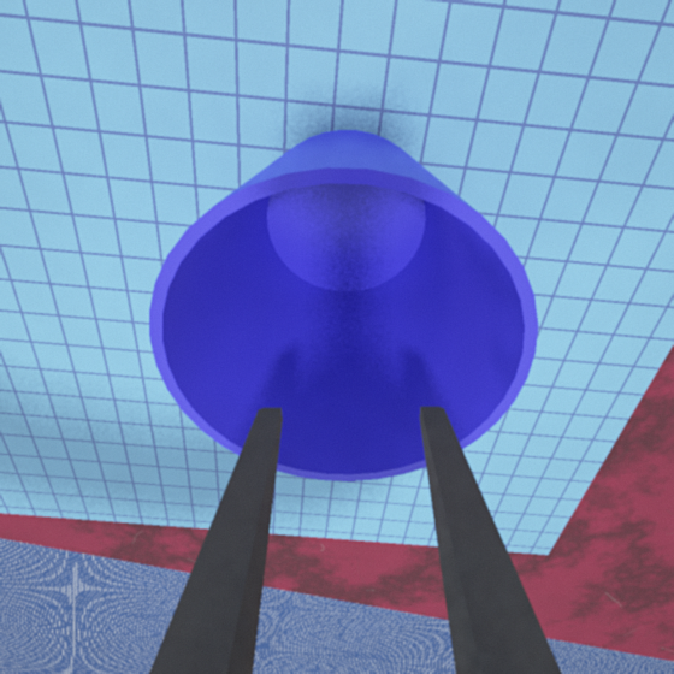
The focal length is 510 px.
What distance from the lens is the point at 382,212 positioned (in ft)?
0.606

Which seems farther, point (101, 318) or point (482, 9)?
point (101, 318)

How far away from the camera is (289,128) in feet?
0.566

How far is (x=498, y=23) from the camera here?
15.3 cm

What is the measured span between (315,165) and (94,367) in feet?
0.593

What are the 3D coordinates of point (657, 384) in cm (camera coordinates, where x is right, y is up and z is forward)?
(14.8, -2.2, 23.4)

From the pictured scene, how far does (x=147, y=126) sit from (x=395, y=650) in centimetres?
231.4

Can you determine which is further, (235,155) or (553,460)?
(553,460)

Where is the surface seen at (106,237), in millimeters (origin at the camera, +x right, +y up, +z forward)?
(-90, 39, 198)

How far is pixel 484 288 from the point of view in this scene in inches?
5.42

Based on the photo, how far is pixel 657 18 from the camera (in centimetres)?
15.2

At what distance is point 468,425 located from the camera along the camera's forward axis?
0.453ft

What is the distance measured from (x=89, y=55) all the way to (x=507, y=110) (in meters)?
0.135

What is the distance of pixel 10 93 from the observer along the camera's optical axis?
168 millimetres

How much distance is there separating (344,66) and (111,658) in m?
2.651

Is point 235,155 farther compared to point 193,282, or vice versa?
point 235,155

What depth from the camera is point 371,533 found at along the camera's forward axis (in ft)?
1.011
